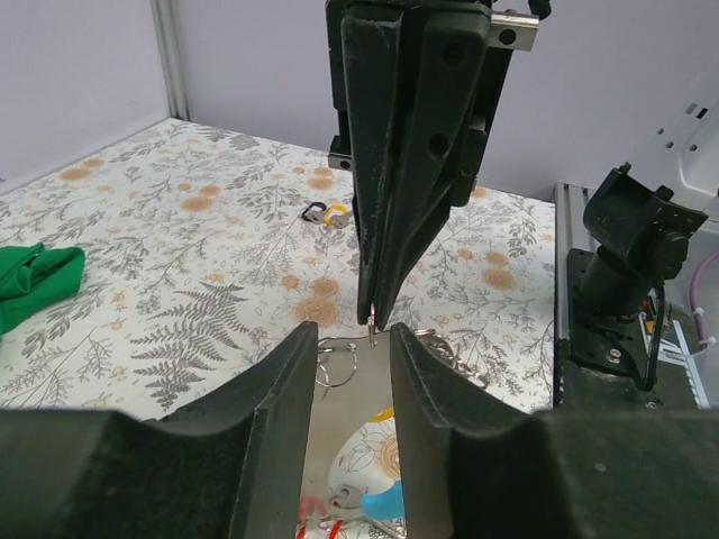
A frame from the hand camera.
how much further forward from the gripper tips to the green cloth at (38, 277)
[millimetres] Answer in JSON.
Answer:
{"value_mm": 186}
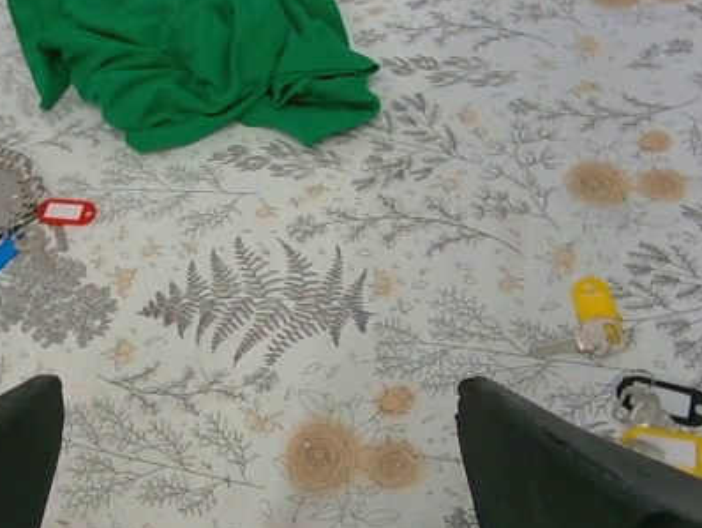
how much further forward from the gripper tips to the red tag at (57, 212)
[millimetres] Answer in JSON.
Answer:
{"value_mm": 316}
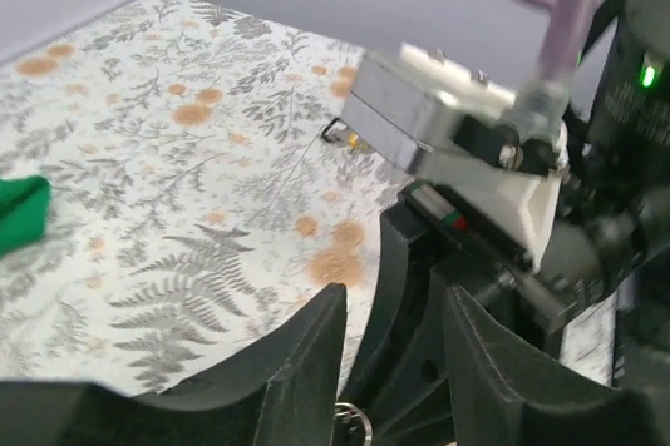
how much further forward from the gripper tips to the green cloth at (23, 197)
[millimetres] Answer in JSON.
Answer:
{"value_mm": 196}
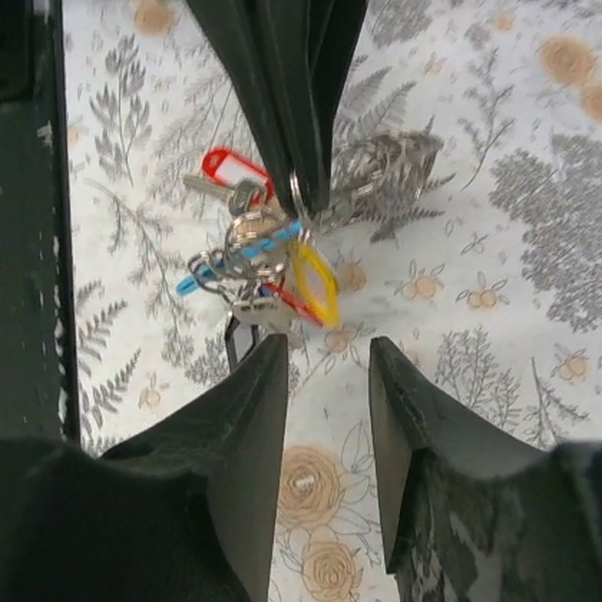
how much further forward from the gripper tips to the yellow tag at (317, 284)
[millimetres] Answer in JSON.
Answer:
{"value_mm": 49}
